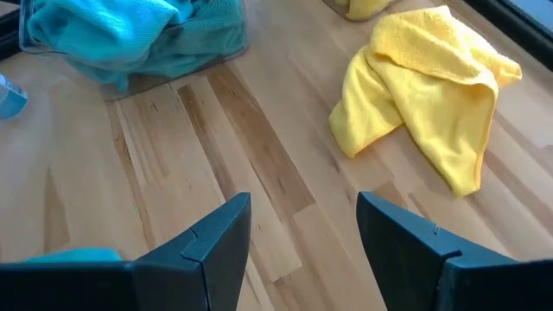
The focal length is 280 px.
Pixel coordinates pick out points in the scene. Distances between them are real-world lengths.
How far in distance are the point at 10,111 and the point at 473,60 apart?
60.9 centimetres

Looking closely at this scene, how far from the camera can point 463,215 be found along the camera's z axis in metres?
0.28

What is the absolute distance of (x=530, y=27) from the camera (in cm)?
33.7

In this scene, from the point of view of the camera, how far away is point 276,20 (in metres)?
0.41

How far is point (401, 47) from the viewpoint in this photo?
33.6 centimetres

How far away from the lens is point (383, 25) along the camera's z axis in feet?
1.14

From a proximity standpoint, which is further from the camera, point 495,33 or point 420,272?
point 495,33

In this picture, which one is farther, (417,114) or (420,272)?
(417,114)

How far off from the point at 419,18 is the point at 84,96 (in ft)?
1.56

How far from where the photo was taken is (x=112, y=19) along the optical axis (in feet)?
0.90

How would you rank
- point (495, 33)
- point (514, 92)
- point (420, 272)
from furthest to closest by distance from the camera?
point (495, 33) → point (514, 92) → point (420, 272)

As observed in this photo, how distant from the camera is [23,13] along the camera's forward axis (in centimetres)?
31.7

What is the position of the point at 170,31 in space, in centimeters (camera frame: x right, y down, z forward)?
(-13.1, -14.5, 32.4)

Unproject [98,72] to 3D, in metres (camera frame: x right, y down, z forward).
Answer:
(-0.232, -0.105, 0.349)

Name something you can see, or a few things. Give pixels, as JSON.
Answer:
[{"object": "clear basket", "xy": [205, 53]}]

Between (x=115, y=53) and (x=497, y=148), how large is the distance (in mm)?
416

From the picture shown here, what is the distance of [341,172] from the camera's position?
31.3cm

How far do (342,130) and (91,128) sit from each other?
336 mm
